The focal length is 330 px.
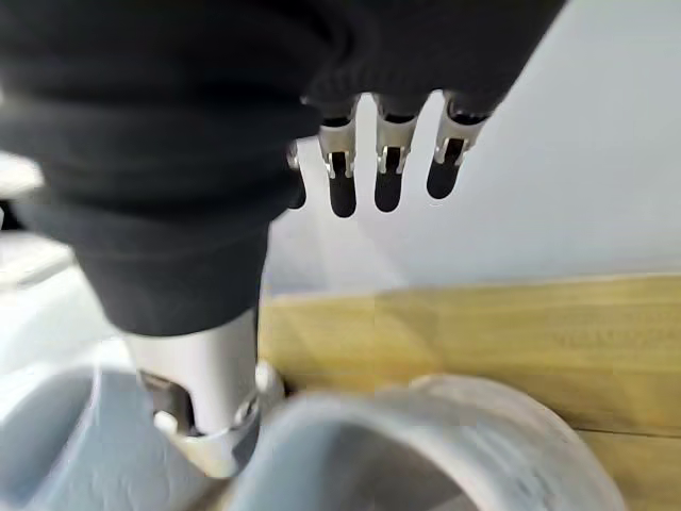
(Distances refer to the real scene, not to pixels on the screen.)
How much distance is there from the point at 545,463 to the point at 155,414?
0.121 metres

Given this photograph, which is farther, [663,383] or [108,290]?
[663,383]

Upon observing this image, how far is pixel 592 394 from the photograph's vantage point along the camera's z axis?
13.1 cm

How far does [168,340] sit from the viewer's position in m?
0.067

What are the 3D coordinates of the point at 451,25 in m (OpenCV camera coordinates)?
(0.018, -0.036, 0.049)

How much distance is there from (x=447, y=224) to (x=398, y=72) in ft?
0.415

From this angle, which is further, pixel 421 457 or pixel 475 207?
pixel 475 207

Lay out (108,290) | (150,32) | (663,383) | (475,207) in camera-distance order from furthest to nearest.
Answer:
1. (475,207)
2. (663,383)
3. (108,290)
4. (150,32)

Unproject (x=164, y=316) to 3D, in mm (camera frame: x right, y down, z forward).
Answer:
(-31, 9, 63)

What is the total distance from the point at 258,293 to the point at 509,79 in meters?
0.064

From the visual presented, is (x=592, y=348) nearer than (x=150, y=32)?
No

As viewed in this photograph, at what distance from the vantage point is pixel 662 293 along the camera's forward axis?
118mm

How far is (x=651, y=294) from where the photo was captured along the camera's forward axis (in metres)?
0.120

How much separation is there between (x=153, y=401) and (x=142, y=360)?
0.012 meters

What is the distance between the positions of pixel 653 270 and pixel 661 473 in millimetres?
78

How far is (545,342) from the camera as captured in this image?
0.137 m

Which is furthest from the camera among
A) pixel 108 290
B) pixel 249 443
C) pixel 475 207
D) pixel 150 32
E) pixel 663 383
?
pixel 475 207

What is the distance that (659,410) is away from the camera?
0.402 feet

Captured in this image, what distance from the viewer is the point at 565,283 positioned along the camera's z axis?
0.132 m

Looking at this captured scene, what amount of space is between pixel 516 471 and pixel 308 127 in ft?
0.388

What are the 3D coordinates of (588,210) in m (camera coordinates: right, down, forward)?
(0.113, -0.026, 0.143)

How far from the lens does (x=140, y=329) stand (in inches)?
2.59

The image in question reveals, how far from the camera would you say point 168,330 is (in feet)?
0.216
